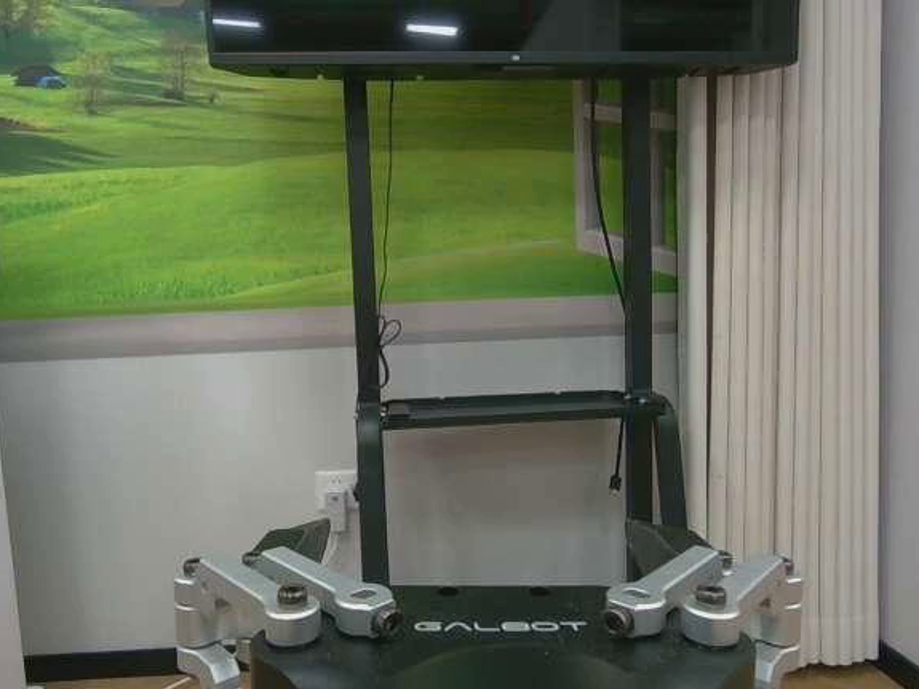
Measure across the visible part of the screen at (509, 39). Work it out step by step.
True size: about 96.8 cm
Endpoints: (206, 39), (796, 39)
Apparent size = 796 - 206 = 590 px
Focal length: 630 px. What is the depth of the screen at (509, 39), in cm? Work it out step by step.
Distance = focal length * true size / apparent size = 630 * 96.8 / 590 = 103.4 cm
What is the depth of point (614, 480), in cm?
120.5
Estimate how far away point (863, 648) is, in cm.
125.2
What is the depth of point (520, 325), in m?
1.31
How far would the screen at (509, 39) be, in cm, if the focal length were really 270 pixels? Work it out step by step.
Distance = focal length * true size / apparent size = 270 * 96.8 / 590 = 44.3 cm
